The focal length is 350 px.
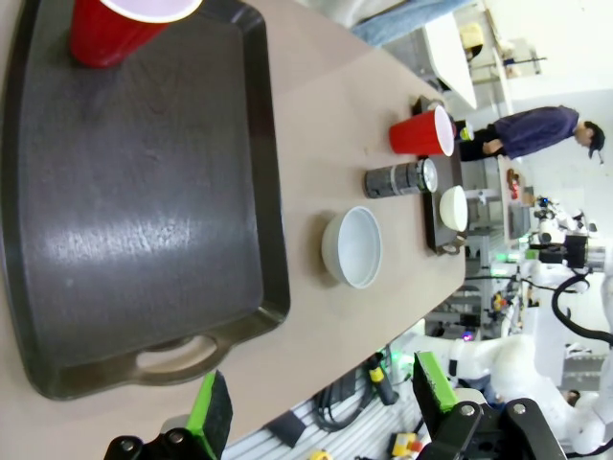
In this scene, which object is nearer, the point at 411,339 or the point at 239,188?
the point at 239,188

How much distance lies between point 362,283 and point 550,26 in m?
2.995

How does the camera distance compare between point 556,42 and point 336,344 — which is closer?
point 336,344

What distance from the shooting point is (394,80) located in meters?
0.648

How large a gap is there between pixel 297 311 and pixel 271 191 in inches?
6.37

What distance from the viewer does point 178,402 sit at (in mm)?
318

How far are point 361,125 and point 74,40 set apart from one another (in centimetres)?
45.0

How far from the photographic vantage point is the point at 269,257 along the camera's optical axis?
0.396 meters

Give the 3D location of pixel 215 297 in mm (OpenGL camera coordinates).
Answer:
(-88, -63, -354)

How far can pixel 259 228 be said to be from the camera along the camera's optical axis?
39.6cm

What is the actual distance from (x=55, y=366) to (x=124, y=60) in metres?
0.277

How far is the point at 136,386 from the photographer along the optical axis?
0.921 ft

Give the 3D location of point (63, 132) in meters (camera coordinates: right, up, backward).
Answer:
(-0.193, 0.086, -0.230)

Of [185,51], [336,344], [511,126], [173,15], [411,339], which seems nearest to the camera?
[173,15]

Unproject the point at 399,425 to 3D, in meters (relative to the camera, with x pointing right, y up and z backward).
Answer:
(0.347, -0.647, -1.040)

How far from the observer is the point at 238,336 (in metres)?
0.357

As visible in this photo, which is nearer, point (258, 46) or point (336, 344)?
point (258, 46)

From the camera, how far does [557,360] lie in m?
1.446

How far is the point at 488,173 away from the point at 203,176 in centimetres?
234.8

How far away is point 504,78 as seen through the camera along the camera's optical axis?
6.911ft

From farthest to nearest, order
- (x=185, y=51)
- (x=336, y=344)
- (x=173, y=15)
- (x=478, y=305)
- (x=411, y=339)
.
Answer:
(x=478, y=305), (x=411, y=339), (x=336, y=344), (x=185, y=51), (x=173, y=15)

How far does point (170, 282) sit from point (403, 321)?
0.488 metres

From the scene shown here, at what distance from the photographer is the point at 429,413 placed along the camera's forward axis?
0.326ft
